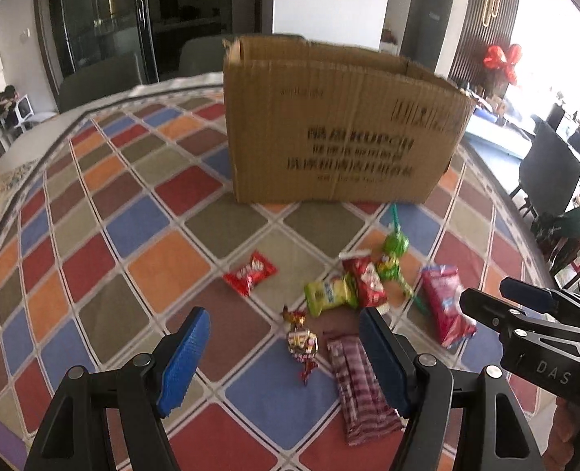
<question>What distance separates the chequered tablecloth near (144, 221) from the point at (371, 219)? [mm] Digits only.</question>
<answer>253</answer>
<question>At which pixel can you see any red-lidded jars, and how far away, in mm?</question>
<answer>Not visible</answer>
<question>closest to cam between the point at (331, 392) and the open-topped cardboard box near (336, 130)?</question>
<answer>point at (331, 392)</answer>
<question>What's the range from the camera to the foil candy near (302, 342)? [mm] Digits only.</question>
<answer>168</answer>
